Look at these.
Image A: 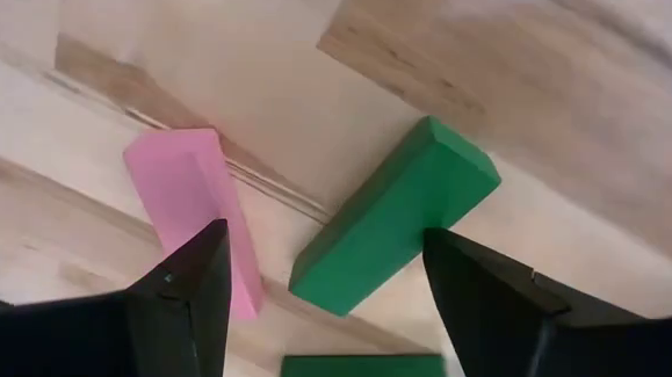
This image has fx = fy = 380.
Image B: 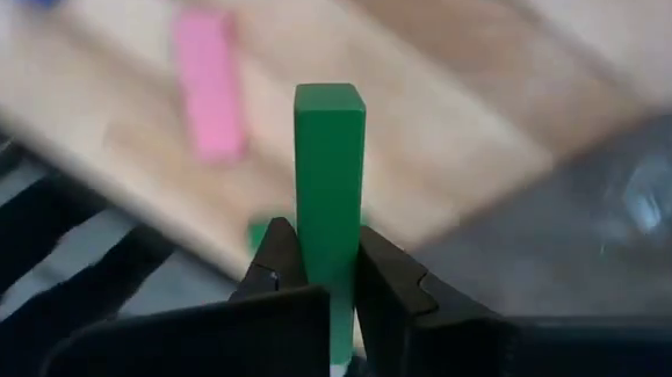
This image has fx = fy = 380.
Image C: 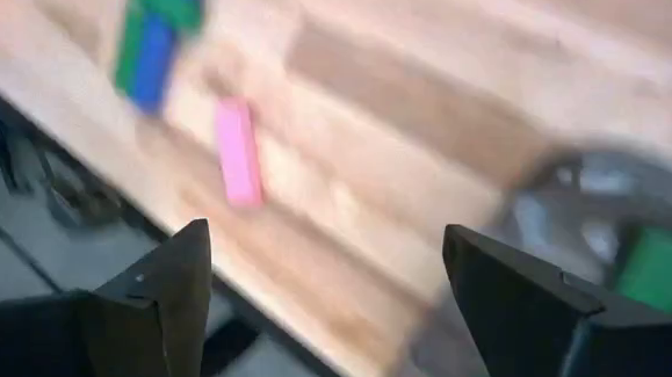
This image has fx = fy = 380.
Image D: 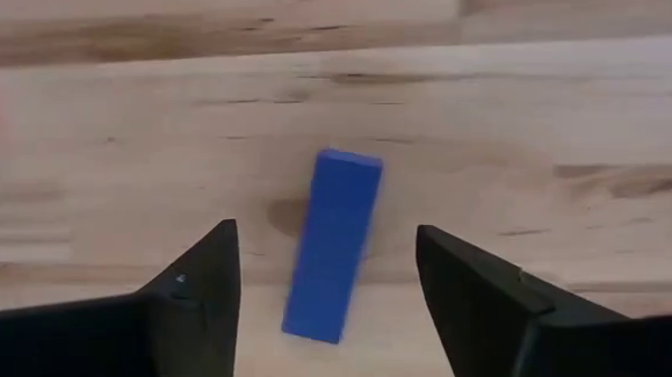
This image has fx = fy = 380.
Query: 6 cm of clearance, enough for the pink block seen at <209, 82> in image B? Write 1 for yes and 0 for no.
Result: 1
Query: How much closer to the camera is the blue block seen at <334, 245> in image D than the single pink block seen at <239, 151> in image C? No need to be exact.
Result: 14 cm
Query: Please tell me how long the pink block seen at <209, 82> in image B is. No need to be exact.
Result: around 9 cm
